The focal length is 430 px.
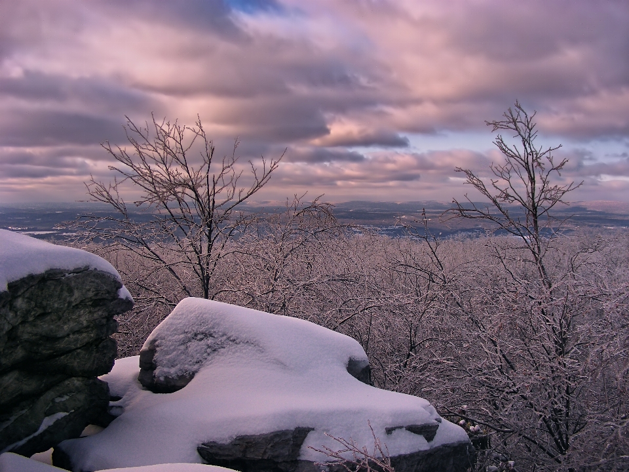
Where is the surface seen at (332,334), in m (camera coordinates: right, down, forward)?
(0.22, 1.18, 5.24)

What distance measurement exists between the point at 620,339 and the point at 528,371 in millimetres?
1190

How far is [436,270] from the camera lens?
804 inches

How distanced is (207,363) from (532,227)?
23.1 ft

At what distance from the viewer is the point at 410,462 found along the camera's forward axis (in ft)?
13.1

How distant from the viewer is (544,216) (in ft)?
30.5

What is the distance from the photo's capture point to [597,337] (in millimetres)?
5652

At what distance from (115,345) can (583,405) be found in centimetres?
616

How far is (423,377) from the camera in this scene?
6.60 metres

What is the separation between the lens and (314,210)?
35.0 ft

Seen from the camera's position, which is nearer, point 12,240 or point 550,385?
point 12,240

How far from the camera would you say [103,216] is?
930 cm

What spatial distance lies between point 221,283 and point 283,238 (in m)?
2.09

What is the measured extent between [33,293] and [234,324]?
1913mm

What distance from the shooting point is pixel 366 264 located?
12.0 meters

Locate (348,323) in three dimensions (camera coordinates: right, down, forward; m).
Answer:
(0.74, 1.92, 9.52)

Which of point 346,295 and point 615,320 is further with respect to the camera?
point 346,295

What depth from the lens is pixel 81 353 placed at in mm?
4453

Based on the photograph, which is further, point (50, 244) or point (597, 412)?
point (597, 412)

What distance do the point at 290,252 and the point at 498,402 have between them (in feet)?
17.9

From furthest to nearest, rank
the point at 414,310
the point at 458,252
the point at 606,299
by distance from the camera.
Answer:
the point at 458,252, the point at 414,310, the point at 606,299

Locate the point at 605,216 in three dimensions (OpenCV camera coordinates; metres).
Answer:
(49.48, -3.40, 73.88)

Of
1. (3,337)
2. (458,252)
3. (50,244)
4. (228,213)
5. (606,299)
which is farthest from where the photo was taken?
(458,252)
